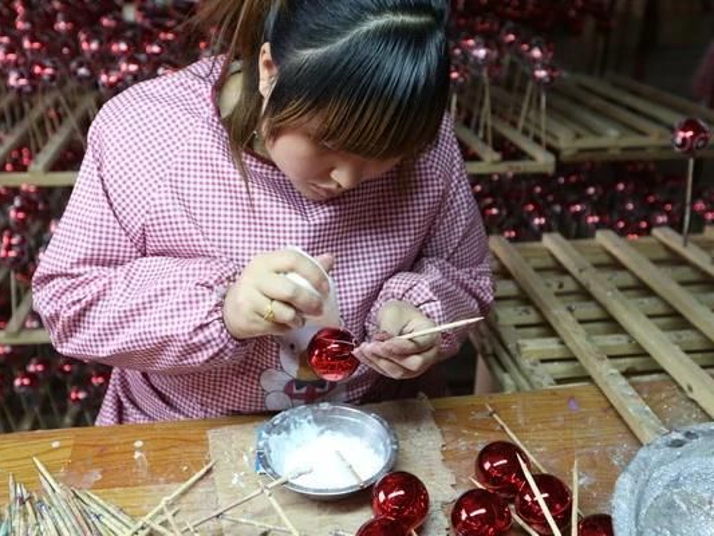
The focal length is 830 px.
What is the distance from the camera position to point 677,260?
1856mm

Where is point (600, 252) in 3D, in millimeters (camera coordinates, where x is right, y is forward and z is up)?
(552, 1879, 35)

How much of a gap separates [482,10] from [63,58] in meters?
1.12

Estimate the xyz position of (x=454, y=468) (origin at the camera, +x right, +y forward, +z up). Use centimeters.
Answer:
(13, 109, -26)

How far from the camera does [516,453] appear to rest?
40.4 inches

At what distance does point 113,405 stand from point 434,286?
59 cm

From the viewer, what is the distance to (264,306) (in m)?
0.99

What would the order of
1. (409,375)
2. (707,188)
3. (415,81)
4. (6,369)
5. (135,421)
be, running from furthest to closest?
(707,188), (6,369), (135,421), (409,375), (415,81)

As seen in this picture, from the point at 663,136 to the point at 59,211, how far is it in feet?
5.34

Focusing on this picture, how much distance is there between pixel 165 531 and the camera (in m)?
0.92

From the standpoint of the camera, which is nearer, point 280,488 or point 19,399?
point 280,488

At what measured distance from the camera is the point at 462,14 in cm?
215

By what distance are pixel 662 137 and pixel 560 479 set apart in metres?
1.39

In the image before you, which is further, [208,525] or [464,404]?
[464,404]

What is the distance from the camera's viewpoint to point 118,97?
1240 millimetres

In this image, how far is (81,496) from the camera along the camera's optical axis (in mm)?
998

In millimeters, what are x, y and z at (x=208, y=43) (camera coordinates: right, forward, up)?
(-271, 1498, 408)

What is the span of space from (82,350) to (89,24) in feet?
3.56

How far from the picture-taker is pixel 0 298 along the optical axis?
209 centimetres

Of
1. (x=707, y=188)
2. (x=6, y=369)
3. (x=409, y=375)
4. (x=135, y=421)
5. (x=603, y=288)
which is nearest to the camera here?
(x=409, y=375)

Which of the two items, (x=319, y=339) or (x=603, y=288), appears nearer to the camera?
(x=319, y=339)

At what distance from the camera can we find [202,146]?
3.89 feet

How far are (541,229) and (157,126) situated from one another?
1.35m
